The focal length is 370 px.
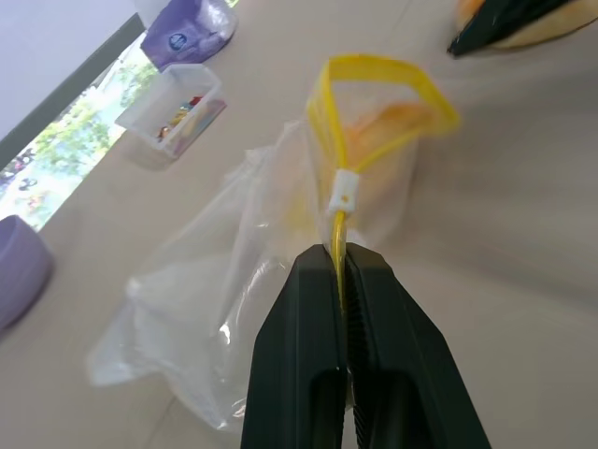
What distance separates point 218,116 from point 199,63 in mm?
165

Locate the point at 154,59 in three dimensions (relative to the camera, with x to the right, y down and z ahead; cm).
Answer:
(-19.9, -23.3, 50.5)

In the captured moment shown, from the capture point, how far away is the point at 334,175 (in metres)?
0.10

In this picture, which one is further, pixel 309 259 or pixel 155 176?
pixel 155 176

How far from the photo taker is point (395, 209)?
0.19 meters

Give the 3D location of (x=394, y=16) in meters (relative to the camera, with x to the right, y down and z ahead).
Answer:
(0.081, -0.179, 0.310)

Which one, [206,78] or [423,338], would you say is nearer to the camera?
[423,338]

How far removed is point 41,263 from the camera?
35.0cm

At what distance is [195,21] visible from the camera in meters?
0.47

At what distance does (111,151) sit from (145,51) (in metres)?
0.15

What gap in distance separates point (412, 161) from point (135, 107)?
1.116 feet

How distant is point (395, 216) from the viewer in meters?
0.19

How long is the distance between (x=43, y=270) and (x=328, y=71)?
362 mm

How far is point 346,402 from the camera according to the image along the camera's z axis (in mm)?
70

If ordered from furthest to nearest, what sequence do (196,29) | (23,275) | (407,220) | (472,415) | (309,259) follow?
(196,29), (23,275), (407,220), (309,259), (472,415)

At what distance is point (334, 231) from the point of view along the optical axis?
0.291 feet

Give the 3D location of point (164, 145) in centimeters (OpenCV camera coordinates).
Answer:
(-13.5, -8.3, 37.1)

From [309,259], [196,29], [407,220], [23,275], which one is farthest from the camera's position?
[196,29]

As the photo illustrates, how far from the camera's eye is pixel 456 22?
25.4 centimetres

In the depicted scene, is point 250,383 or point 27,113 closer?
point 250,383

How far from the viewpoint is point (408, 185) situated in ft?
0.64

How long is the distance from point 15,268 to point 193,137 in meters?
0.20

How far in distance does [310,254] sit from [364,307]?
0.070ft
